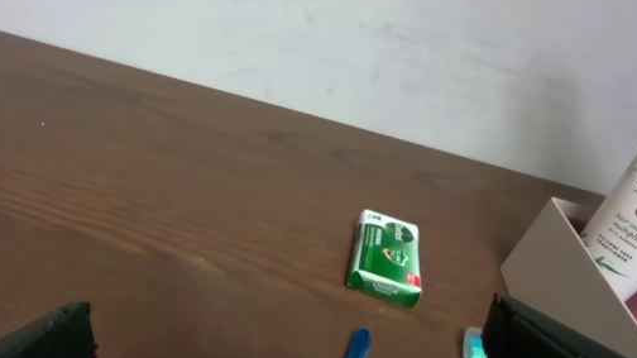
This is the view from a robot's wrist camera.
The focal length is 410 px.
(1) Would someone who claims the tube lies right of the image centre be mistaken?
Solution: No
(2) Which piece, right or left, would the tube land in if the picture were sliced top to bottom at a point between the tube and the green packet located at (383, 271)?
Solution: Right
